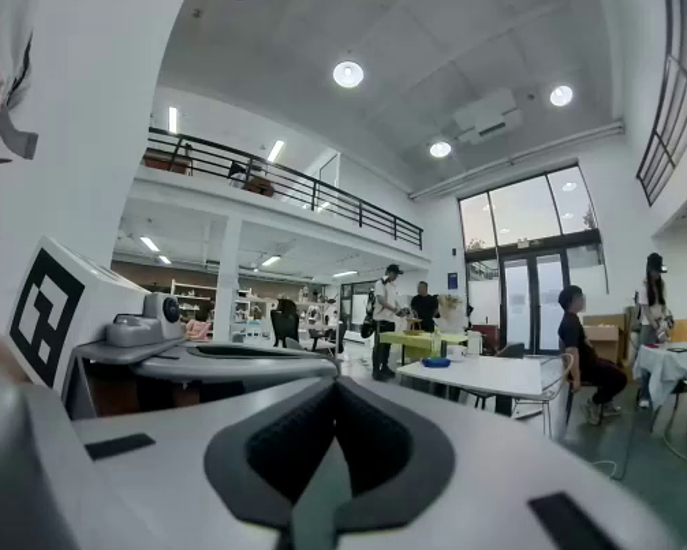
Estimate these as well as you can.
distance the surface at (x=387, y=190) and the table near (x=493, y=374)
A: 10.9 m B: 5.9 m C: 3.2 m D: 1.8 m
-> B: 5.9 m
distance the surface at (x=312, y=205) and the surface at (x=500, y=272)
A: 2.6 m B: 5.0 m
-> B: 5.0 m
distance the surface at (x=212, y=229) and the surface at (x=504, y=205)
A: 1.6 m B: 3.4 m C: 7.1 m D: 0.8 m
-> C: 7.1 m
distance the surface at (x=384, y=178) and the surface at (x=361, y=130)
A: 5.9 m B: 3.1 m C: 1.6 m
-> C: 1.6 m
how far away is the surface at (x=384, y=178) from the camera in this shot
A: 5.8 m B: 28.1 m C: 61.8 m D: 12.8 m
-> A: 5.8 m
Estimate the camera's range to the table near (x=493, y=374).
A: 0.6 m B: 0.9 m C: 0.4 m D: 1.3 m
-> B: 0.9 m
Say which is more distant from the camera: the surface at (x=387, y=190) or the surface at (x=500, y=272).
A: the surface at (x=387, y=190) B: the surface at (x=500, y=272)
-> A: the surface at (x=387, y=190)
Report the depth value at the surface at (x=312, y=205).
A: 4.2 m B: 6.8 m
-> A: 4.2 m
